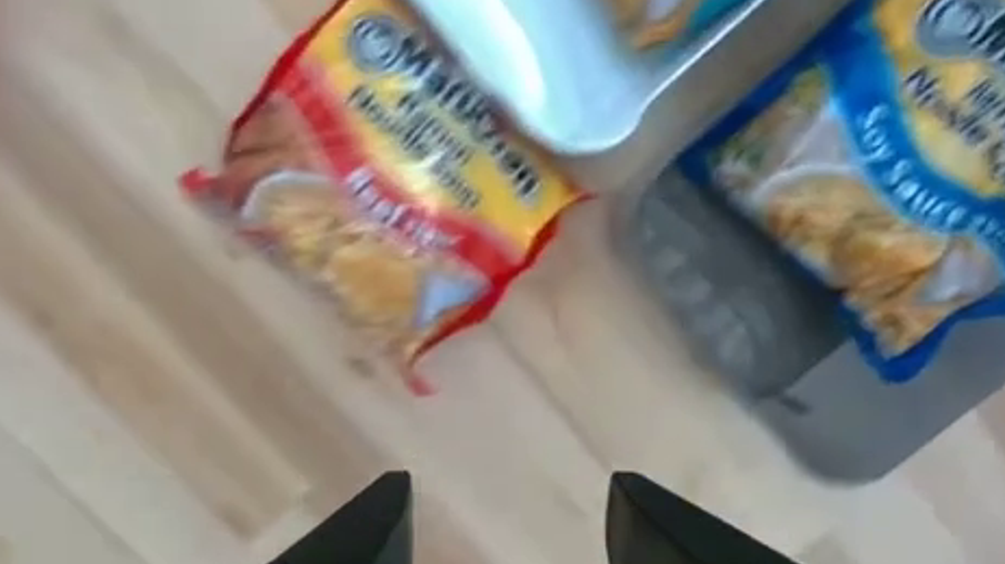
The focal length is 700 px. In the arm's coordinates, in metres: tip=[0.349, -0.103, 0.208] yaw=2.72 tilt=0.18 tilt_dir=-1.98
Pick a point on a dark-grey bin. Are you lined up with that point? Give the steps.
Dark-grey bin: pixel (743, 339)
Spot straight below the gripper: (473, 339)
Gap right in the image ≈ 0.124 m
Gap up in the image ≈ 0.001 m
Image right, in the arm's axes = (cos(yaw), sin(yaw)) = (cos(2.72), sin(2.72)) = (-0.912, 0.409)
Image up, in the arm's axes = (-sin(yaw), cos(yaw)) = (-0.409, -0.912)
Move = gap right × image right + gap up × image up = 0.124 × (-0.912, 0.409) + 0.001 × (-0.409, -0.912) = (-0.113, 0.050) m
Target = tip + move = (0.349, -0.103) + (-0.113, 0.050) = (0.236, -0.053) m
Length of the move = √((-0.113)² + 0.050²) = 0.124 m
Lined up (within 0.02 m)? 0.124 ≥ 0.02, so no
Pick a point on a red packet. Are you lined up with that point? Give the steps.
Red packet: pixel (376, 196)
Spot straight below the gripper: (473, 339)
Gap right in the image ≈ -0.040 m
Gap up in the image ≈ 0.061 m
Image right, in the arm's axes = (cos(yaw), sin(yaw)) = (cos(2.72), sin(2.72)) = (-0.912, 0.409)
Image up, in the arm's axes = (-sin(yaw), cos(yaw)) = (-0.409, -0.912)
Move = gap right × image right + gap up × image up = -0.040 × (-0.912, 0.409) + 0.061 × (-0.409, -0.912) = (0.012, -0.072) m
Target = tip + move = (0.349, -0.103) + (0.012, -0.072) = (0.361, -0.175) m
Length of the move = √(0.012² + (-0.072)²) = 0.073 m
Lined up (within 0.02 m)? 0.073 ≥ 0.02, so no
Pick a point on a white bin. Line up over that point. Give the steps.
White bin: pixel (591, 57)
Spot straight below the gripper: (473, 339)
Gap right in the image ≈ 0.048 m
Gap up in the image ≈ 0.120 m
Image right, in the arm's axes = (cos(yaw), sin(yaw)) = (cos(2.72), sin(2.72)) = (-0.912, 0.409)
Image up, in the arm's axes = (-sin(yaw), cos(yaw)) = (-0.409, -0.912)
Move = gap right × image right + gap up × image up = 0.048 × (-0.912, 0.409) + 0.120 × (-0.409, -0.912) = (-0.093, -0.090) m
Target = tip + move = (0.349, -0.103) + (-0.093, -0.090) = (0.256, -0.193) m
Length of the move = √((-0.093)² + (-0.090)²) = 0.129 m
Lined up already (within 0.02 m)? 0.129 ≥ 0.02, so no
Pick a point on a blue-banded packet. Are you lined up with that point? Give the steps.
Blue-banded packet: pixel (895, 207)
Spot straight below the gripper: (473, 339)
Gap right in the image ≈ 0.154 m
Gap up in the image ≈ 0.056 m
Image right, in the arm's axes = (cos(yaw), sin(yaw)) = (cos(2.72), sin(2.72)) = (-0.912, 0.409)
Image up, in the arm's axes = (-sin(yaw), cos(yaw)) = (-0.409, -0.912)
Move = gap right × image right + gap up × image up = 0.154 × (-0.912, 0.409) + 0.056 × (-0.409, -0.912) = (-0.163, 0.012) m
Target = tip + move = (0.349, -0.103) + (-0.163, 0.012) = (0.186, -0.091) m
Length of the move = √((-0.163)² + 0.012²) = 0.163 m
Lined up (within 0.02 m)? 0.163 ≥ 0.02, so no
